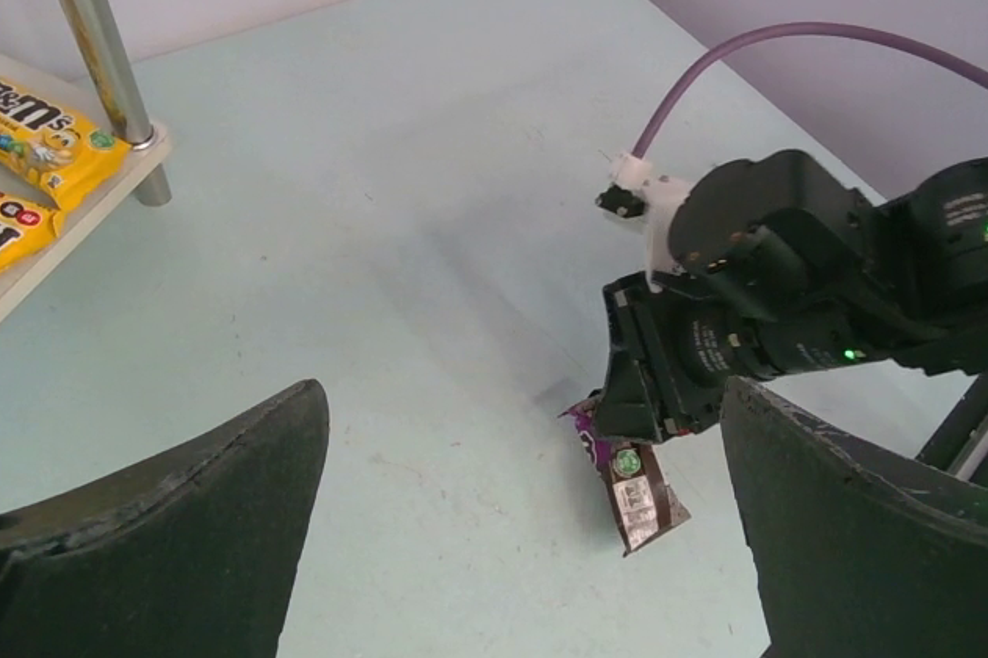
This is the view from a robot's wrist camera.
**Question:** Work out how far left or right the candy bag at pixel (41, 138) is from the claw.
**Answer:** left: 31.6 cm

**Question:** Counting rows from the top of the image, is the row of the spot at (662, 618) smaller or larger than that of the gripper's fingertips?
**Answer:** larger

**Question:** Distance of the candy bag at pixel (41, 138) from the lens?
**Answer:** 43.3 cm

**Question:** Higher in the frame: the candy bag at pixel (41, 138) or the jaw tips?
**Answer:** the candy bag at pixel (41, 138)

